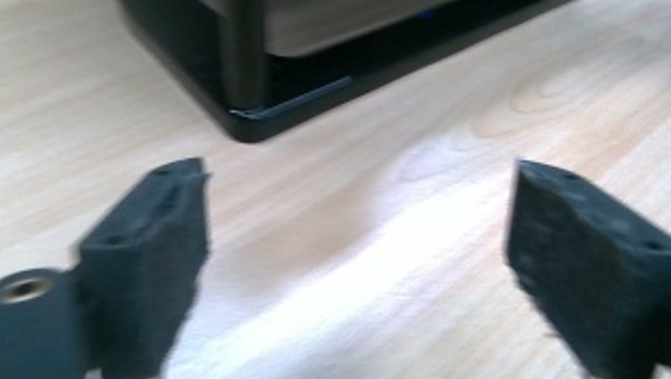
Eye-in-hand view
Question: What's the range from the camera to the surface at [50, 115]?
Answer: around 18.7 centimeters

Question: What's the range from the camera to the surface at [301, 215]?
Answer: around 16.6 centimeters

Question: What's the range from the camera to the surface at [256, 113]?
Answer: around 18.6 centimeters

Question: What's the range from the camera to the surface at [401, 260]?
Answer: around 15.7 centimeters

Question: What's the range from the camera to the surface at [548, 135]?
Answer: around 20.8 centimeters

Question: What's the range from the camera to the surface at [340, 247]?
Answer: around 15.8 centimeters

